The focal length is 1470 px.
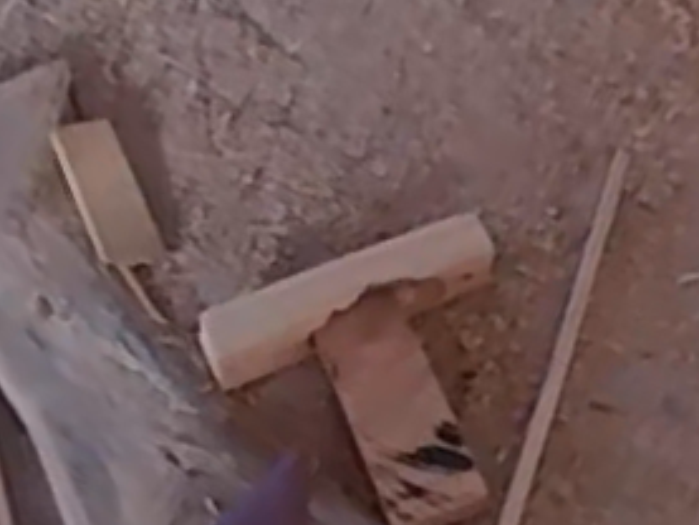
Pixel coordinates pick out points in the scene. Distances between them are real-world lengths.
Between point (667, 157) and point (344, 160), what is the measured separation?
0.737 feet

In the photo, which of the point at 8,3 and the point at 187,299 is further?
the point at 8,3

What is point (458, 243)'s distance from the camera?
950 mm

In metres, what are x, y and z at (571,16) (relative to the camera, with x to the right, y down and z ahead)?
(0.165, -0.182, 1.107)

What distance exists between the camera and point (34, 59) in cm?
112.6

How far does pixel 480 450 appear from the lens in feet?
2.990

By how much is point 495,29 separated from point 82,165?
1.057ft

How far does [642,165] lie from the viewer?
1027 mm

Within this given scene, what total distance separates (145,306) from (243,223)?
97 millimetres

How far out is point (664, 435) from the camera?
90.7 cm

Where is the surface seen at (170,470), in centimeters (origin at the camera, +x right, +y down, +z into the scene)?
(-10.9, 12.7, 89.0)

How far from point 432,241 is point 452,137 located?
13.0cm

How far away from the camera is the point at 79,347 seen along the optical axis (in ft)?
3.136

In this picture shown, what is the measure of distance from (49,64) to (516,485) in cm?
47.3

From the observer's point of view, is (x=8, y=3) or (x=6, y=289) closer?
(x=6, y=289)

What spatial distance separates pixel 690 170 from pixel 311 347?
0.297 metres

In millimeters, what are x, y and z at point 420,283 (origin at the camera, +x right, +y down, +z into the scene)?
(45, 14, 942)

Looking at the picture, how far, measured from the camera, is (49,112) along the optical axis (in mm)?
1070

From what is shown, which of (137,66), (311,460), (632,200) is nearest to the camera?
(311,460)

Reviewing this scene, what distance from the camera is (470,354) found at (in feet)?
3.127

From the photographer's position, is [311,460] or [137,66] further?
[137,66]

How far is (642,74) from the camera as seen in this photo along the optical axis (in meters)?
1.068

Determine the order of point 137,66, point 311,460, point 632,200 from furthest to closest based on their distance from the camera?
1. point 137,66
2. point 632,200
3. point 311,460
